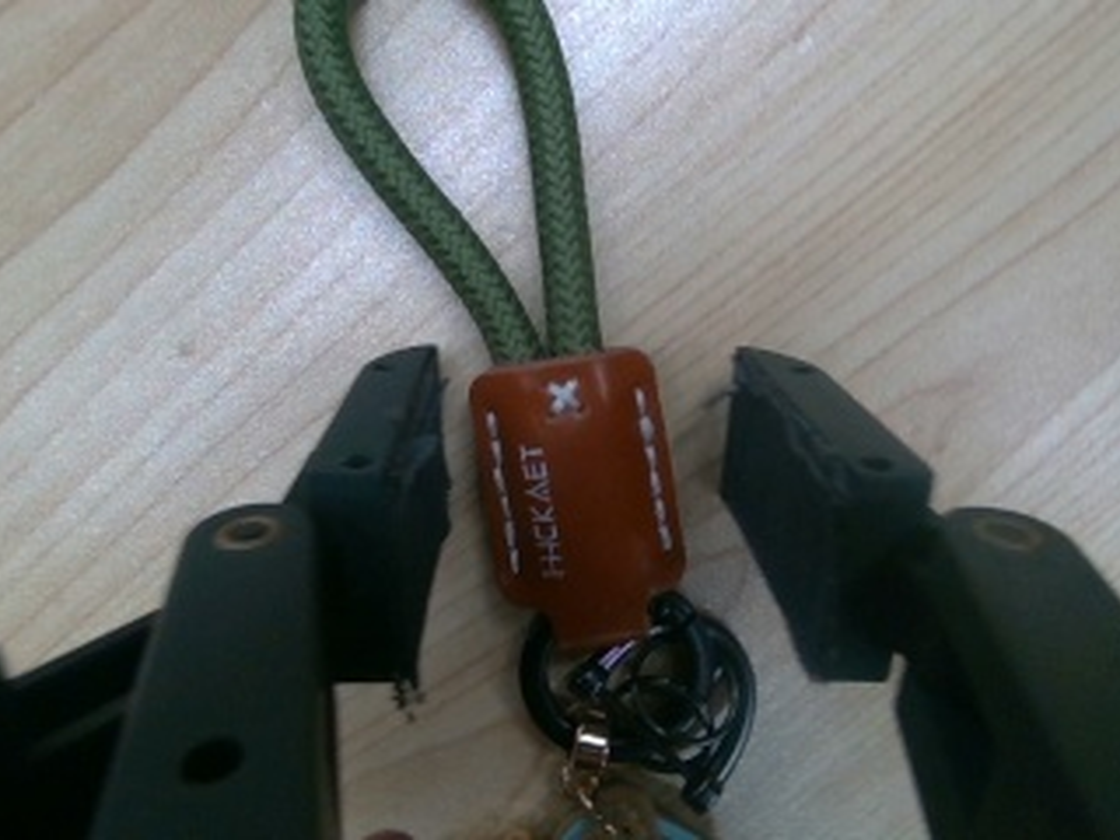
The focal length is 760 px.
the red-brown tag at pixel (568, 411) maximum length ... 4 centimetres
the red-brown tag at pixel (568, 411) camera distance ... 10 centimetres
